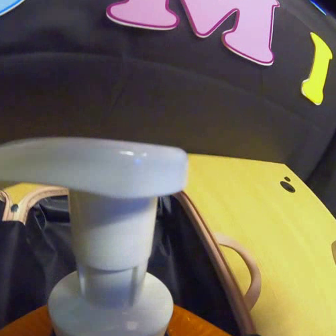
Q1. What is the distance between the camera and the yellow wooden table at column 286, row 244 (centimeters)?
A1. I'd estimate 40.0 cm.

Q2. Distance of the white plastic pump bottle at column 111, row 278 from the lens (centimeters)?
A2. The white plastic pump bottle at column 111, row 278 sits about 5.8 cm away.

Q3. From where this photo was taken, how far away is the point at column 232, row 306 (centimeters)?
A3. Roughly 16.3 cm.

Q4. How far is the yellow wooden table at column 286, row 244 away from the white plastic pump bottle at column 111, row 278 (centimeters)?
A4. Around 46.5 cm.

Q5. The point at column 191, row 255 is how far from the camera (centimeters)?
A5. Depth: 24.3 cm.

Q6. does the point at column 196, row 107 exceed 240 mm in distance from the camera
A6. Yes.

